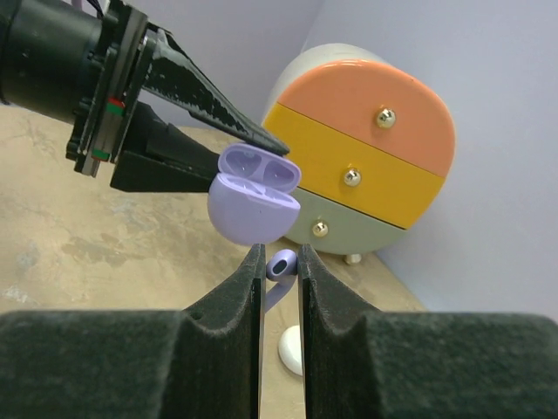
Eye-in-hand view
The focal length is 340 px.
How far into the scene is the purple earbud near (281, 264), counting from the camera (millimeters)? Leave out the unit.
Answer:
142
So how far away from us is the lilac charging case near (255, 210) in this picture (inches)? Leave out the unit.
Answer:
6.8
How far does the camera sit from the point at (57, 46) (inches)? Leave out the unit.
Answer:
6.0
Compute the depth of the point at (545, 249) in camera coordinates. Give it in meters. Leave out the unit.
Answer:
0.411
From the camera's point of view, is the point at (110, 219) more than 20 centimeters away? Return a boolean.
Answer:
True
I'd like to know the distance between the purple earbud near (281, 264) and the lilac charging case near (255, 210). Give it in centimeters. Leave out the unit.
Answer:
4.0
